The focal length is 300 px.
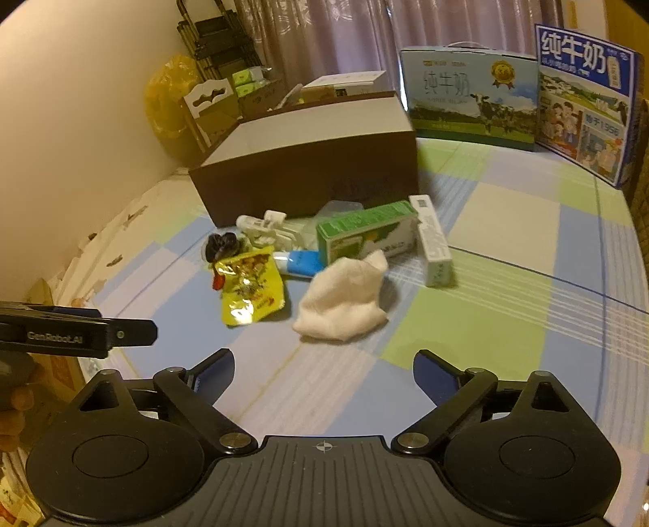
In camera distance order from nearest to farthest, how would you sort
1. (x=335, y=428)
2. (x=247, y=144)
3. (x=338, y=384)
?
1. (x=335, y=428)
2. (x=338, y=384)
3. (x=247, y=144)

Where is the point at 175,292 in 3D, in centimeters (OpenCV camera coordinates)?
(-21.6, 1.6, 40.6)

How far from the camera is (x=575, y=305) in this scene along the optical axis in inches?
9.84

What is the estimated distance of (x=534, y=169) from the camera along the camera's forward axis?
434 mm

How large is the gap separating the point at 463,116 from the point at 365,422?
1.910 feet

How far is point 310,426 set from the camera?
0.789 feet

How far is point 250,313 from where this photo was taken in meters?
0.336

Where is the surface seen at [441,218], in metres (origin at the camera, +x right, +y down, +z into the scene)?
(0.164, -0.087, 0.394)

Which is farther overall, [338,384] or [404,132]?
[404,132]

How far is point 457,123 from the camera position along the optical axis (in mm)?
522

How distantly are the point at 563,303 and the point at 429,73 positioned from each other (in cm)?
48.3

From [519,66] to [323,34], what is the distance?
145.1cm

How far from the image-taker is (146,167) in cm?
151.1

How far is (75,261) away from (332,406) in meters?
1.717

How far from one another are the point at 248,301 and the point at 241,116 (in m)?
1.137

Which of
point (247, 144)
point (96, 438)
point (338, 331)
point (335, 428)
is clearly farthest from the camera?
point (247, 144)

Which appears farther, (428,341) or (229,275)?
(229,275)

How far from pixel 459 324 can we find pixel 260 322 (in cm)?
21.4

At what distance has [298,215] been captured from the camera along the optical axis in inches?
18.27

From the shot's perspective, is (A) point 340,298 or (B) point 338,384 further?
(A) point 340,298

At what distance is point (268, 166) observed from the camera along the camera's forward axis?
0.404 metres

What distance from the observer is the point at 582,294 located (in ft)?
0.836

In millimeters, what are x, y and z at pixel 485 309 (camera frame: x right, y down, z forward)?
(168, 29, 283)
